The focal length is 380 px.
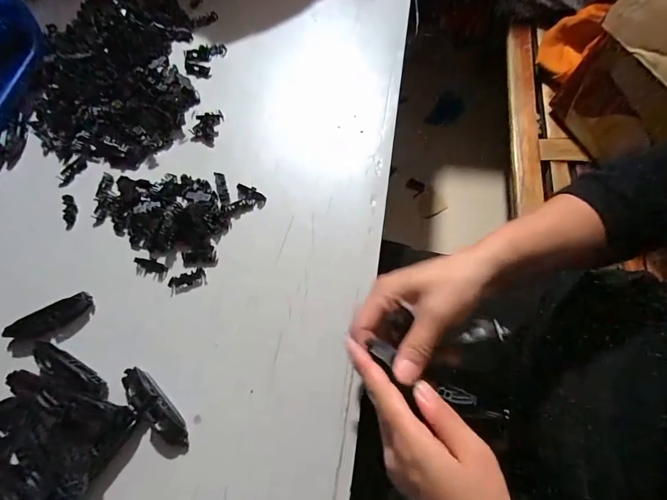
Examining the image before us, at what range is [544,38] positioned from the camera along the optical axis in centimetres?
79.3

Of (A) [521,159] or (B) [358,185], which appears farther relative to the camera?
(A) [521,159]

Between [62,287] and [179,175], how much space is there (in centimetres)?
16.0

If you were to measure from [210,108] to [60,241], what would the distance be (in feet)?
0.72

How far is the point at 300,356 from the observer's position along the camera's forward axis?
1.130ft

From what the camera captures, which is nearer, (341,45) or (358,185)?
(358,185)

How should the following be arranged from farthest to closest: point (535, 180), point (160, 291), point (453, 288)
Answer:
point (535, 180)
point (160, 291)
point (453, 288)

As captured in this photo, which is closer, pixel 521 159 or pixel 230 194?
pixel 230 194

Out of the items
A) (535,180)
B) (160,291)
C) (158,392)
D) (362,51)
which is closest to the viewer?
(158,392)

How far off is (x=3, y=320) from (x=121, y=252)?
4.76 inches

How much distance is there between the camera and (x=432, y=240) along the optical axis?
1.01 metres

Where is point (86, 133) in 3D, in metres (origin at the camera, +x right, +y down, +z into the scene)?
(-0.286, -0.135, 0.434)

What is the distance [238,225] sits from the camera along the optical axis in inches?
15.28

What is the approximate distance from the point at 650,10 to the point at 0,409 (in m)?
0.84

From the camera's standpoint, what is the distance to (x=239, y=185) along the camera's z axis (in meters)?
0.40

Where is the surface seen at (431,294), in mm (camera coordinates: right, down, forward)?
(71, 32, 269)

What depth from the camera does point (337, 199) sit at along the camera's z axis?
39.6 centimetres

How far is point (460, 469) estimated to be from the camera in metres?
0.23

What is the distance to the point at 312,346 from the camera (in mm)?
347

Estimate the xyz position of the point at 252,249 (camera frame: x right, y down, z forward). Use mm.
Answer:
(-82, -1, 380)

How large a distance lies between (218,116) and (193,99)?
4.2cm

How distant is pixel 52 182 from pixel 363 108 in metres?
0.36

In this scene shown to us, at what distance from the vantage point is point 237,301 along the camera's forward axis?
36.0 centimetres
